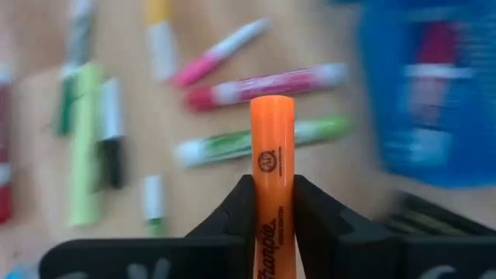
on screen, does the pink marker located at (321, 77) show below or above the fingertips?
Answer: above
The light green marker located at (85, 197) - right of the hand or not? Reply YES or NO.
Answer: NO
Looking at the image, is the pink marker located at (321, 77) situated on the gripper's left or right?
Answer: right
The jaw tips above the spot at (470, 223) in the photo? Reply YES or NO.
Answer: YES
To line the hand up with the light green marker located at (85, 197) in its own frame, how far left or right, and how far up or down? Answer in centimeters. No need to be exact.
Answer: 12 cm to the left / 4 cm down
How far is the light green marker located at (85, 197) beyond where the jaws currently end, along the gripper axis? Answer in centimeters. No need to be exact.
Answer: 5 cm
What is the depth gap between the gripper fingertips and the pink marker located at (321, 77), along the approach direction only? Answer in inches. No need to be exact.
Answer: 4 in
